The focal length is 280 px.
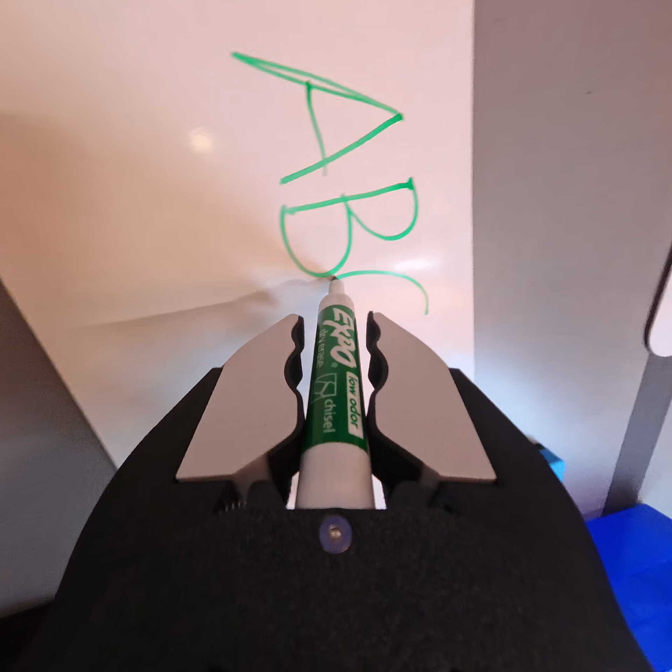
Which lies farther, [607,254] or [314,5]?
[607,254]

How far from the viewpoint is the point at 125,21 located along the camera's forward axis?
0.106 metres

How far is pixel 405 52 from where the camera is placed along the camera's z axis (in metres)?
0.130

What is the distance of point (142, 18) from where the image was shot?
0.107 metres

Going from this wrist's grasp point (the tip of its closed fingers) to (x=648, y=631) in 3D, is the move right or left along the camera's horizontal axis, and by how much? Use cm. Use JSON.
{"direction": "right", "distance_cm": 23.4}

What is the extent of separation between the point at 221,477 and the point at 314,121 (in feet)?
0.485

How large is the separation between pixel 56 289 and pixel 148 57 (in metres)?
0.104

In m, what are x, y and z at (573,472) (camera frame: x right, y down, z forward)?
(0.227, 0.130, 0.269)

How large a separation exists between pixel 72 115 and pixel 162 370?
0.112 metres

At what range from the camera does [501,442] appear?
7.0 centimetres

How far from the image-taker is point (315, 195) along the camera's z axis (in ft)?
0.460

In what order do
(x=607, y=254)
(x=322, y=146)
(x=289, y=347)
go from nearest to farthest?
(x=289, y=347), (x=322, y=146), (x=607, y=254)

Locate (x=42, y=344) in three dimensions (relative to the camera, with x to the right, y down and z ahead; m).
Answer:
(-0.139, 0.004, 0.133)

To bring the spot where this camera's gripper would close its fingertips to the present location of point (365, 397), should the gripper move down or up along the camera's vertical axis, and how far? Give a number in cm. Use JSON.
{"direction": "down", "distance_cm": 4.8}

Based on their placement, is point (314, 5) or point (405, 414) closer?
point (405, 414)

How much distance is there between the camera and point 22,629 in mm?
170

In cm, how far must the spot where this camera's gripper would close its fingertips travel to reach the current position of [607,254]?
20.1

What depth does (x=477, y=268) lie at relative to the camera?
0.175 m

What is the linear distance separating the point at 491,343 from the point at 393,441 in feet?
0.523

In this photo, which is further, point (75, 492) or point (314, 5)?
point (75, 492)

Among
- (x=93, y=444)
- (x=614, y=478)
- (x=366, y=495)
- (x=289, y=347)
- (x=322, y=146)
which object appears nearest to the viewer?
(x=366, y=495)

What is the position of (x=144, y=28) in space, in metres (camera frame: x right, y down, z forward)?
(-0.073, -0.117, 0.108)

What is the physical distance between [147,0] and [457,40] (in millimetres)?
132

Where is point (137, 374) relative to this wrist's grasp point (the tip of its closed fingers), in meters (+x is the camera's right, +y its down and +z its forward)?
(-0.103, 0.028, 0.003)

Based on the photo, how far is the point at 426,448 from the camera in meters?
0.068

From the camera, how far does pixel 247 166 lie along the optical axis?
13.0 cm

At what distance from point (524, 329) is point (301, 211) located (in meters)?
0.171
